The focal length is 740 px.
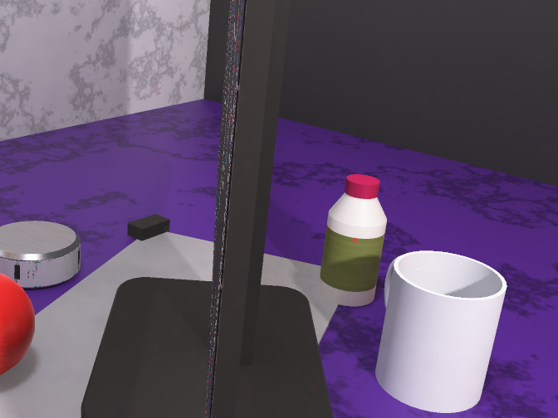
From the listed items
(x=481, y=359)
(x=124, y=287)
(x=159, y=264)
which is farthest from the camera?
(x=159, y=264)

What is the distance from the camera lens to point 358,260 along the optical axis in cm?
66.5

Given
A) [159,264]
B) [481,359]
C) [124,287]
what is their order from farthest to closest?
[159,264] > [124,287] > [481,359]

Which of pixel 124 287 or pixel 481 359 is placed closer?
pixel 481 359

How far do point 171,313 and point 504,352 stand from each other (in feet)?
0.935

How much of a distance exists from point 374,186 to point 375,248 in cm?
5.7

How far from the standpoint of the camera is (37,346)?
0.565m

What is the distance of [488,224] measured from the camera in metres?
0.934

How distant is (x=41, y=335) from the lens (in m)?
0.579

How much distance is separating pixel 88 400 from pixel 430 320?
0.241 m

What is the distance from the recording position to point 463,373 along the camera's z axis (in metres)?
0.536

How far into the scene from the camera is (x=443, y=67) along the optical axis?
1169mm

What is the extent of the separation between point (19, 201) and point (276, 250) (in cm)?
30.4

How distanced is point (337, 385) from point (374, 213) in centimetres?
16.6

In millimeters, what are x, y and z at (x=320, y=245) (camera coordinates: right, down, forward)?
(45, 40, 814)

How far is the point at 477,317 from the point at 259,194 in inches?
6.88

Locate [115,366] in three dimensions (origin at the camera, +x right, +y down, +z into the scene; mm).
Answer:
(-118, 114, 532)

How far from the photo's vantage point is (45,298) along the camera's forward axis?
25.23 inches

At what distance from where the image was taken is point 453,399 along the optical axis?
54.3 centimetres

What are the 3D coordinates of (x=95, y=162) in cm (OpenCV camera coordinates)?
(-25.0, -6.4, 100.4)

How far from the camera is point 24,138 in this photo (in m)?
1.071
